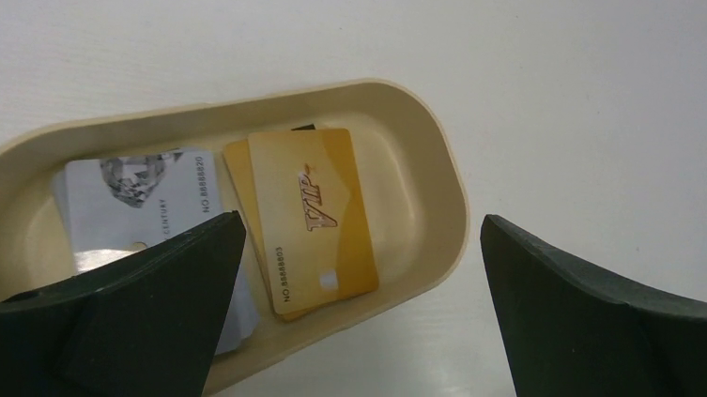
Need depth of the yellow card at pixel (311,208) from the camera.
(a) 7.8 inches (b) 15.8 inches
(a)
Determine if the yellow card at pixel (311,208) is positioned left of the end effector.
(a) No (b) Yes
(b)
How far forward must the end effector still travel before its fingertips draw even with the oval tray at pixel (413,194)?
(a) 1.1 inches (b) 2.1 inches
(b)
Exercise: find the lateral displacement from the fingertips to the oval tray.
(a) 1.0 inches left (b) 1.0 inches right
(b)
